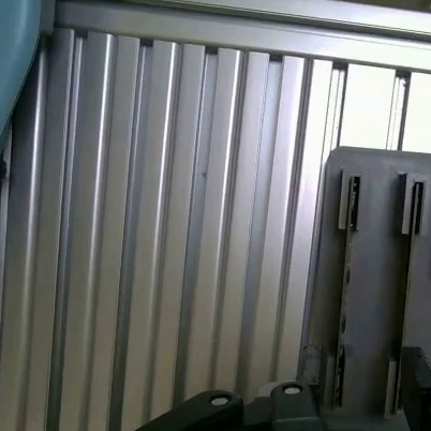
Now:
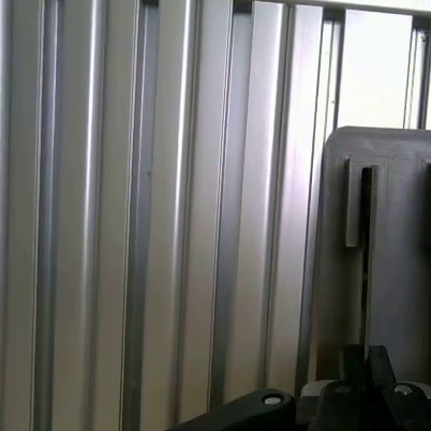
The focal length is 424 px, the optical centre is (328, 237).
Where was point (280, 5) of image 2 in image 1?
[302, 59]
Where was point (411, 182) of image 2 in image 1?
[387, 187]
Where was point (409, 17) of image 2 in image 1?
[393, 70]
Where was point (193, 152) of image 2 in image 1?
[237, 160]
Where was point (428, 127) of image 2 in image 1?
[402, 148]
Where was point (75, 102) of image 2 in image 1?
[157, 122]
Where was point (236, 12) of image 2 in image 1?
[271, 63]
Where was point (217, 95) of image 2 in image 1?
[255, 121]
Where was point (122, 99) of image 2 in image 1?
[189, 121]
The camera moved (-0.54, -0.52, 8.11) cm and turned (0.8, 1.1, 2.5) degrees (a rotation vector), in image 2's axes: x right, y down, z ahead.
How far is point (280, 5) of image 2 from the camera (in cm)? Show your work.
In image 1: (302, 59)
Lens distortion: small
Without the rotation = (302, 59) rotated by (-0.8, -1.1, -2.5) degrees = (286, 67)
Disparity in y = 67 - 5 = 62 px
Pixels from centre = 67 - 237 = -170 px
Depth = (focal length * move down - pixels from centre * move ahead) / disparity = (424 * (-0.52) - (-170) * 8.11) / 62 = (-220.48 - (-1378.7)) / 62 = 1158.22 / 62 = 18.7 cm
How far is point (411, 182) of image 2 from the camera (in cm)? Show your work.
In image 1: (387, 187)
Lens distortion: small
Without the rotation = (387, 187) rotated by (-0.8, -1.1, -2.5) degrees = (377, 191)
Disparity in x = 377 - 411 = -34 px
Pixels from centre = 377 - 328 = 49 px
Depth = (focal length * move right - pixels from centre * move ahead) / disparity = (424 * (-0.54) - 49 * 8.11) / (-34) = (-228.96 - 397.39) / (-34) = -626.35 / (-34) = 18.4 cm
